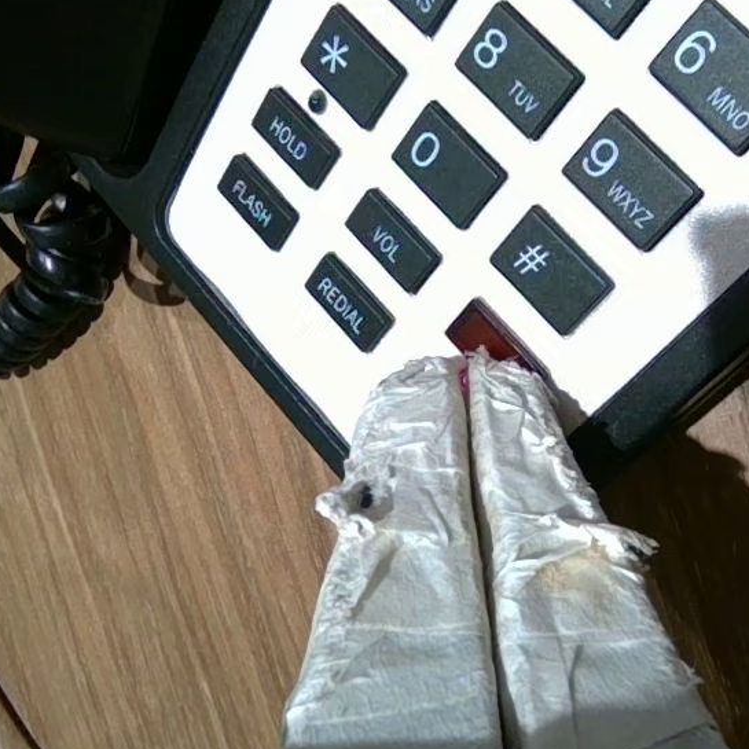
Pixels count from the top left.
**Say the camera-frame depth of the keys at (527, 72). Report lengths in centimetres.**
11.0 centimetres

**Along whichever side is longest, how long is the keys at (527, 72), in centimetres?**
1.5 centimetres

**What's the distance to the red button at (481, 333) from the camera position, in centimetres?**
12.5 centimetres

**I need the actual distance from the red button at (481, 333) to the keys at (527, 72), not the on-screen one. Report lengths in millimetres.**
34 millimetres

